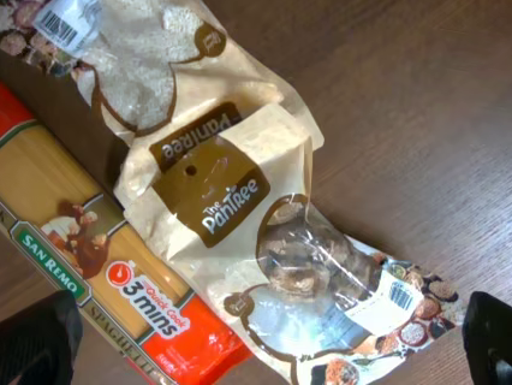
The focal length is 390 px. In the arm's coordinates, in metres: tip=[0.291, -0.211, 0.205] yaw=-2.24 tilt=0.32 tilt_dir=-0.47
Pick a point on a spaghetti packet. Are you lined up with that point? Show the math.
Spaghetti packet: pixel (49, 229)
Going straight down, the gripper lands at: (291, 191)
Gap right in the image ≈ -0.181 m
Gap up in the image ≈ -0.034 m
Image right, in the arm's axes = (cos(yaw), sin(yaw)) = (cos(-2.24), sin(-2.24)) = (-0.620, -0.784)
Image up, in the arm's axes = (-sin(yaw), cos(yaw)) = (0.784, -0.620)
Move = gap right * image right + gap up * image up = -0.181 * (-0.620, -0.784) + (-0.034) * (0.784, -0.620) = (0.086, 0.163) m
New position = tip + move = (0.291, -0.211) + (0.086, 0.163) = (0.377, -0.048) m
Distance to move = sqrt(0.086^2 + 0.163^2) = 0.184 m
Lined up (within 0.02 m)? 0.184 >= 0.02, so no
